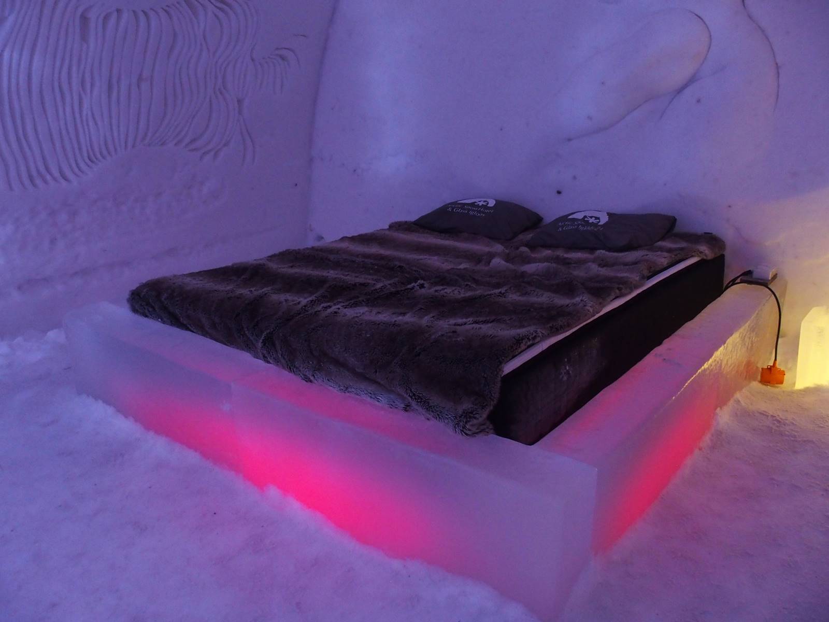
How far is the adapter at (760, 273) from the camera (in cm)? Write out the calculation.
Edges: (746, 270), (776, 278)
Actual size ≈ 16.0 cm
Size in the image = √((776 − 746)² + (278 − 270)²) = 31 px
Focal length ≈ 670 px
Depth = focal length × actual size / size in the image = 670 × 16.0 / 31 = 345.8 cm
